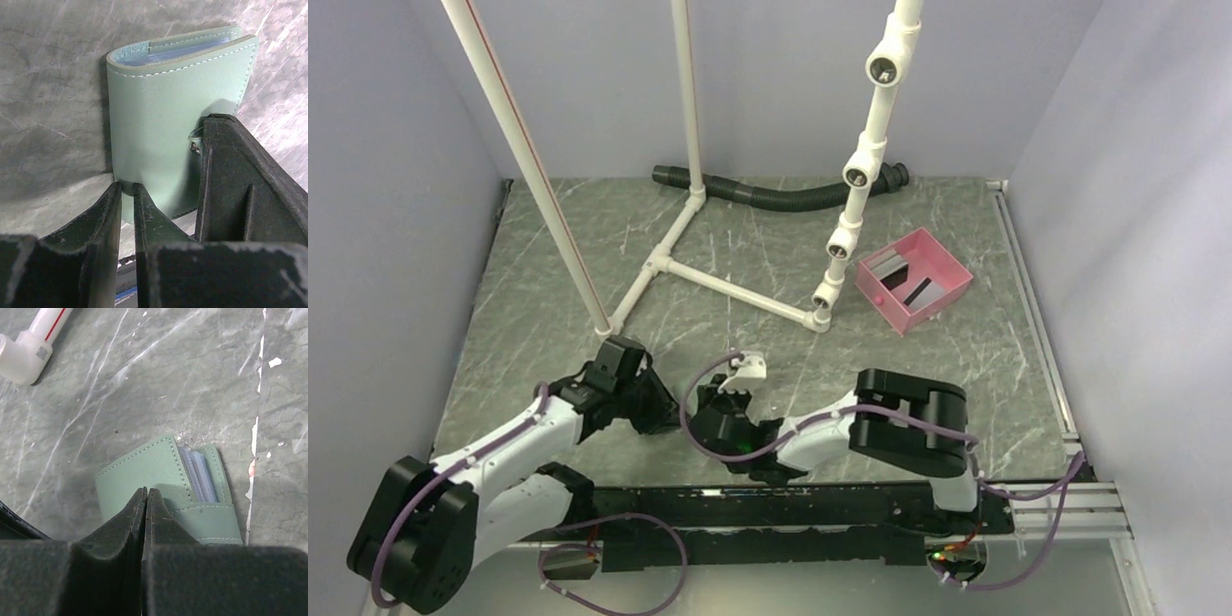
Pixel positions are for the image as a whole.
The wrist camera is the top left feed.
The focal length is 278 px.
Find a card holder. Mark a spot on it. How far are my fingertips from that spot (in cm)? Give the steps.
Where the fingertips would meet: pixel (128, 188), depth ~ 14.9 cm
Card holder: pixel (157, 121), depth ~ 12.1 cm
Ahead = object depth - fingertip depth = 12.1 - 14.9 = -2.8 cm
Right of the fingertips ~ 1.4 cm
Down from the fingertips ~ -3.2 cm
Distance = sqrt(ahead**2 + right**2 + down**2) = sqrt((-2.8)**2 + 1.4**2 + (-3.2)**2) = 4.5 cm
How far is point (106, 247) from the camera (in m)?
0.079
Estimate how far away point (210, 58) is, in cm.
11.3
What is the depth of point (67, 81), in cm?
11.2
